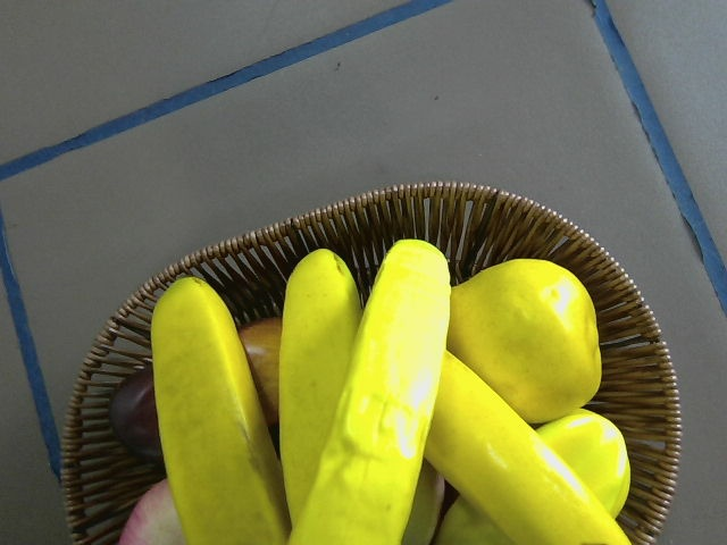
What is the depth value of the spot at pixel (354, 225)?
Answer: About 11.1 inches
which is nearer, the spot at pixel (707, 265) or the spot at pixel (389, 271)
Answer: The spot at pixel (389, 271)
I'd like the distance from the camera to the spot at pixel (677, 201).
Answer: About 11.9 inches
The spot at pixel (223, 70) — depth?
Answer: About 13.2 inches
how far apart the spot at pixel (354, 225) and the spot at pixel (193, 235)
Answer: About 4.4 inches
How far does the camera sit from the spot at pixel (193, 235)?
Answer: About 12.9 inches
